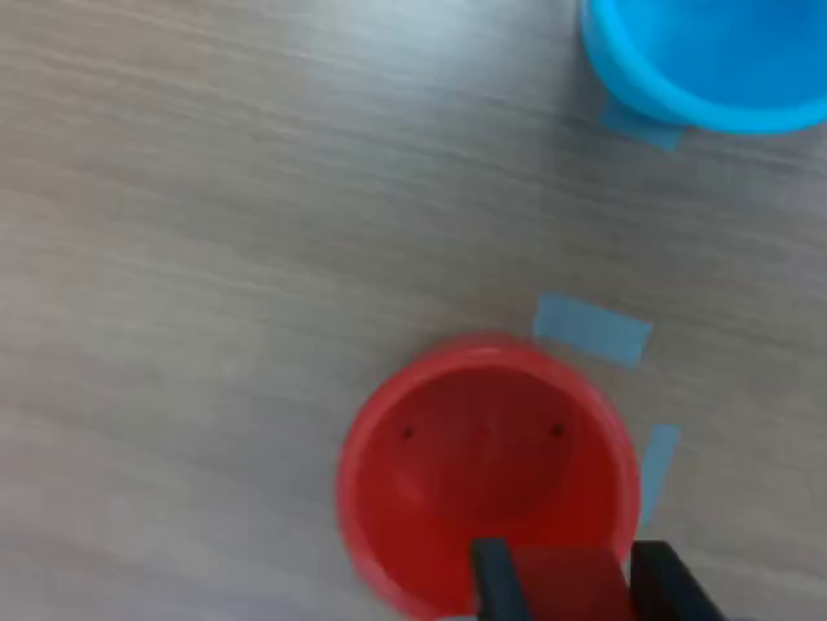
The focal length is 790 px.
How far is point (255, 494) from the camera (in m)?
0.331
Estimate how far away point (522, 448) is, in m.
0.313
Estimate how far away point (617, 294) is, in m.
0.309
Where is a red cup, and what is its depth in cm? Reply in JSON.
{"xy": [486, 440], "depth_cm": 31.4}
